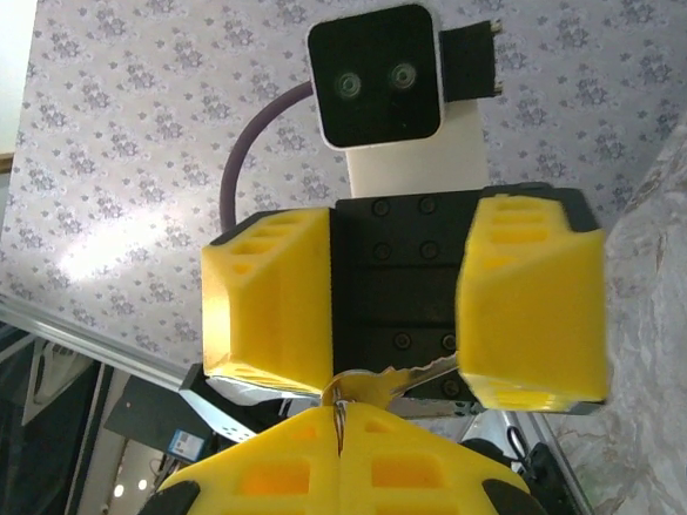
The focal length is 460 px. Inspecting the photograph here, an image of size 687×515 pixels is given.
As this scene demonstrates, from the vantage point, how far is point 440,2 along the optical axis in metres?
0.652

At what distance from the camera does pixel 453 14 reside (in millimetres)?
655

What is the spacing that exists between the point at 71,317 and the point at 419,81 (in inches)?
35.80

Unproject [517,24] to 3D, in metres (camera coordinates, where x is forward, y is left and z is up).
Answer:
(0.651, -0.247, 0.333)

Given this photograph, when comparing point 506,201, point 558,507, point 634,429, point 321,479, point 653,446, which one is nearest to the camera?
point 321,479

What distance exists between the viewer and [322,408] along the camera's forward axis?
8.7 cm

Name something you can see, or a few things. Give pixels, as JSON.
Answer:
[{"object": "key", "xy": [343, 384]}]

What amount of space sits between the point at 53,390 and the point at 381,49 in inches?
165.23

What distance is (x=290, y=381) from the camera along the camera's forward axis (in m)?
0.114

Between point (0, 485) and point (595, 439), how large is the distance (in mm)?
4570

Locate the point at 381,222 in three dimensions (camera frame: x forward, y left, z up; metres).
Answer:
(0.158, -0.013, 0.012)

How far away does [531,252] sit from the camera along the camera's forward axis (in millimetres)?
83

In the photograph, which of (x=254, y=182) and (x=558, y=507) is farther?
(x=254, y=182)

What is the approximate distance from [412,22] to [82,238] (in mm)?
824

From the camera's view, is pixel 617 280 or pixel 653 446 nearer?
pixel 653 446

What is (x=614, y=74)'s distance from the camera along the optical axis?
0.660 metres

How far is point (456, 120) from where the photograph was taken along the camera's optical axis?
154 millimetres

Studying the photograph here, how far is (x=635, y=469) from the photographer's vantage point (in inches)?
17.77
